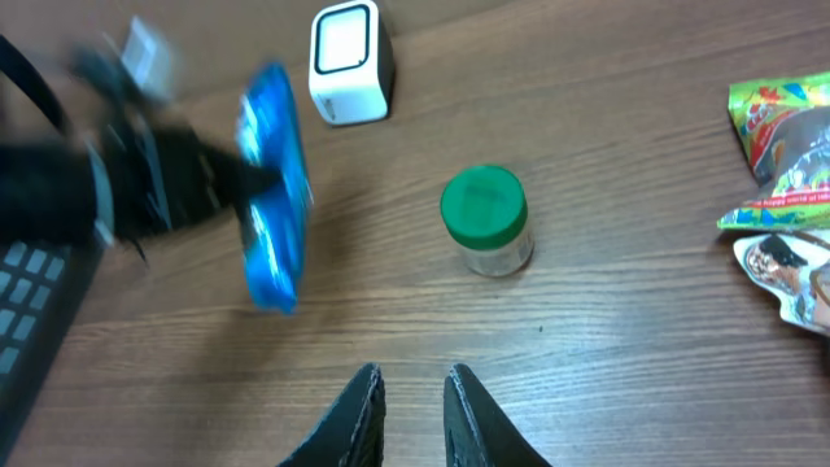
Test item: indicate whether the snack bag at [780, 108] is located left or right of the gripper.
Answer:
right
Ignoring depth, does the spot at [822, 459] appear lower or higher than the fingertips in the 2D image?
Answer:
lower
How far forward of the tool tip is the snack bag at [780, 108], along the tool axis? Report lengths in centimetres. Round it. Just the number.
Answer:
26
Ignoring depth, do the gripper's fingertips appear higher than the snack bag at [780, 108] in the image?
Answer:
no
